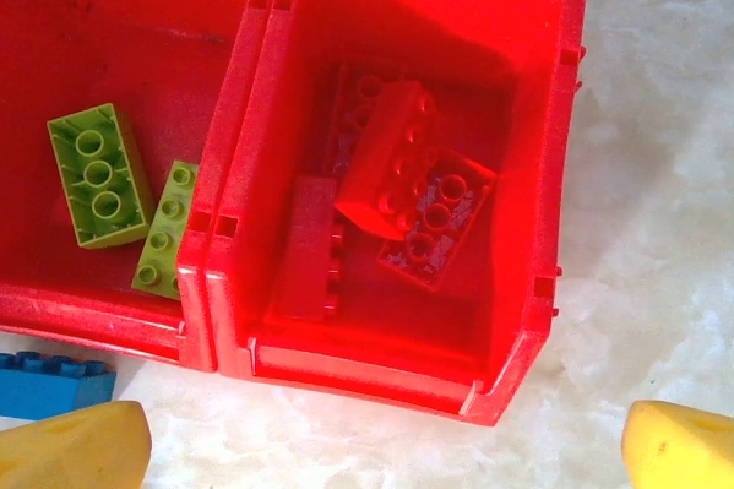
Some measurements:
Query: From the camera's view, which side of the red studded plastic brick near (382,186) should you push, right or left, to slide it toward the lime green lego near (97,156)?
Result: Right.
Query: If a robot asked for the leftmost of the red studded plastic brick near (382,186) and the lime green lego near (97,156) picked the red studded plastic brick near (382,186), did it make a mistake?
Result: Yes.
